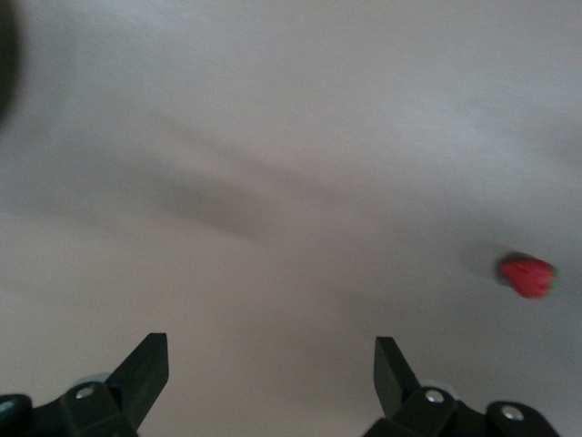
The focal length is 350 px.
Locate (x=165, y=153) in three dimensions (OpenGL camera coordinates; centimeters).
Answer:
(-9.5, 5.1, -25.8)

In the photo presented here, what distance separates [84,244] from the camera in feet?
0.93

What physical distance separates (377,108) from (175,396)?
31.2cm

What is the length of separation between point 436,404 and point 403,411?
1.0cm

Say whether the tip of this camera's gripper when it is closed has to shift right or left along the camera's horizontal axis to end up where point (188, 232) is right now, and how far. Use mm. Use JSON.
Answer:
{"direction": "left", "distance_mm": 73}

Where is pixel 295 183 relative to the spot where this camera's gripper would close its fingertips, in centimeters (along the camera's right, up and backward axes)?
(1.1, 9.2, -10.1)

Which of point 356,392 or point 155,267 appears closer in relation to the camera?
point 155,267

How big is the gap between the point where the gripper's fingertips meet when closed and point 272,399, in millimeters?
200

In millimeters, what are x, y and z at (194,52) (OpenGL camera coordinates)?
(-67, 115, -236)

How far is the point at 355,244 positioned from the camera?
0.28 metres

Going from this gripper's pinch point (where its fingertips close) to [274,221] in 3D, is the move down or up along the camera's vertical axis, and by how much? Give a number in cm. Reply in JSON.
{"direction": "up", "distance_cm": 6.3}

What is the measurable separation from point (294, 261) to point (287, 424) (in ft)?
0.58

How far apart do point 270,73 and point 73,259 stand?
0.22 m

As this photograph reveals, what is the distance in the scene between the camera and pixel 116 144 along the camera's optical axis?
0.26 meters

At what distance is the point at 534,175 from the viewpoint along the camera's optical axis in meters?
0.26

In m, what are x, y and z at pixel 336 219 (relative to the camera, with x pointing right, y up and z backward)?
(0.033, 0.002, -0.275)

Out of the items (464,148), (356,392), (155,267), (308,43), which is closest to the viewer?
(308,43)

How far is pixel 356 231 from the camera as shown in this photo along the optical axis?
278 mm

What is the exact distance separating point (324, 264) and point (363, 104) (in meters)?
0.13

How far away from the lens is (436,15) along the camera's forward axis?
0.747ft

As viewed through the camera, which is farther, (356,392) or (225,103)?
(356,392)

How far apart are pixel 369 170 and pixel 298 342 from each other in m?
0.16

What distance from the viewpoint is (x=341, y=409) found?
0.34 meters

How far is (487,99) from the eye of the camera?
24.4 cm

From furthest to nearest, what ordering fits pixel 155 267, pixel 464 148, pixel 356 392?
pixel 356 392 → pixel 155 267 → pixel 464 148

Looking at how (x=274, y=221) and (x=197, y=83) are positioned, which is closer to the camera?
(x=197, y=83)

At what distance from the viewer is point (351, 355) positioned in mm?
317
